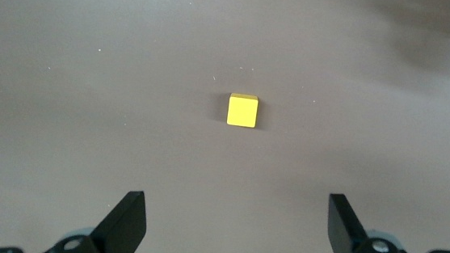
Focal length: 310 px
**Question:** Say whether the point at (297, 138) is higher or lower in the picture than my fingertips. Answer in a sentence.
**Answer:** In the picture, the point at (297, 138) appears higher than the fingertips.

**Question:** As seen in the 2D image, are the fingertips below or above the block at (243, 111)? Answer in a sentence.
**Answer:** In the 2D image, the fingertips are below the block at (243, 111).

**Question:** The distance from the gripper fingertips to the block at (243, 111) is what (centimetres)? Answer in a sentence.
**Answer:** The block at (243, 111) lies roughly 38.4 cm from the fingertips.

